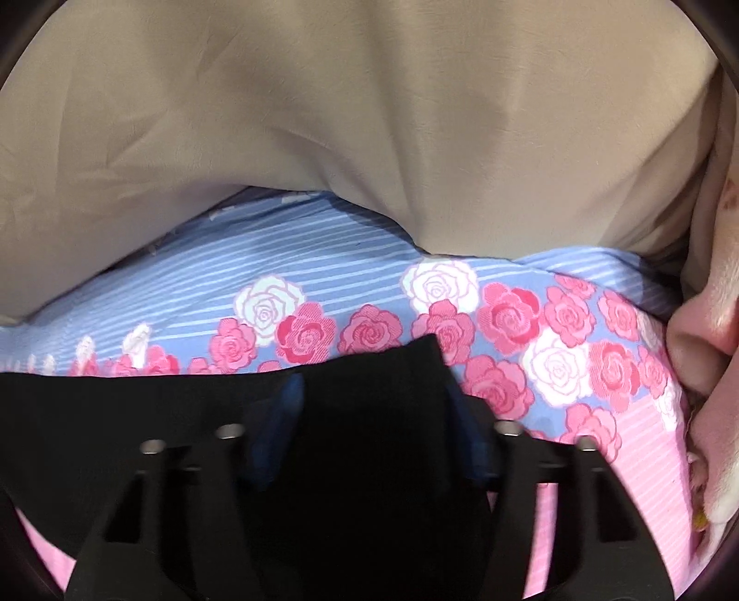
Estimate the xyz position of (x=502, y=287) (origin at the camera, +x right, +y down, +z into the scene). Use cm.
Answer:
(6.4, -0.7, 12.5)

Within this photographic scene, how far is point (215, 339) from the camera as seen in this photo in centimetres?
12.7

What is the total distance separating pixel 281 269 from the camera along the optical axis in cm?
14.2

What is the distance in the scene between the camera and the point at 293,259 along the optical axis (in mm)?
144

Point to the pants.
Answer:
(115, 407)

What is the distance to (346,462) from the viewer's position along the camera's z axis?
0.301 ft

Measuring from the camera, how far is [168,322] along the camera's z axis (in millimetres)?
135

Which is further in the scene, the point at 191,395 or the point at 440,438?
the point at 191,395

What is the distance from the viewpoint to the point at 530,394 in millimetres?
98

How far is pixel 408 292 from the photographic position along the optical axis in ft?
0.42

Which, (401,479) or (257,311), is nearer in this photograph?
(401,479)

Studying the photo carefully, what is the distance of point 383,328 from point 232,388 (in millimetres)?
75

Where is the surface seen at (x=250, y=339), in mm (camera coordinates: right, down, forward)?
(-56, 17, 125)

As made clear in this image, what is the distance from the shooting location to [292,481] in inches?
3.46

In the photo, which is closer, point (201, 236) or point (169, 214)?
point (169, 214)

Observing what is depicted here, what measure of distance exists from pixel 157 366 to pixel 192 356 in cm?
2.8

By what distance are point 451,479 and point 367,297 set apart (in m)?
0.09

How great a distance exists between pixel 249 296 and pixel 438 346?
9.5 cm
